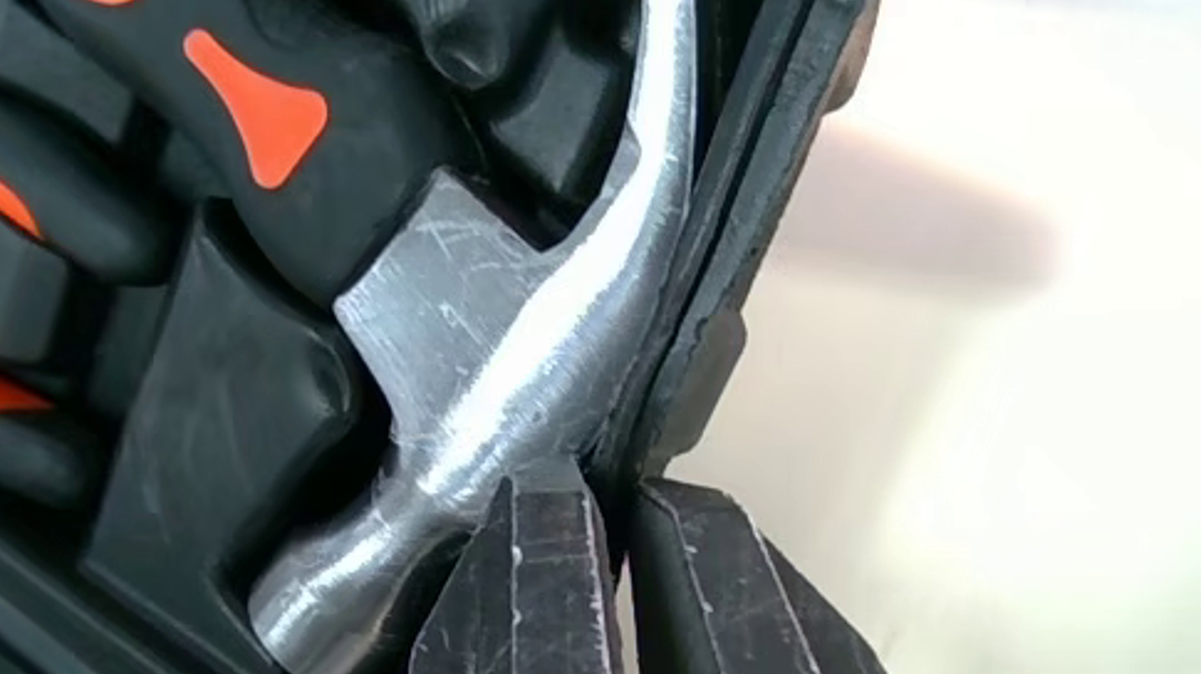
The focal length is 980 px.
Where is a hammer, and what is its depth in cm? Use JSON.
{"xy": [496, 343], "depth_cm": 9.7}
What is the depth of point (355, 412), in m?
0.105
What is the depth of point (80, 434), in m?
0.121
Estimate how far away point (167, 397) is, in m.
0.111
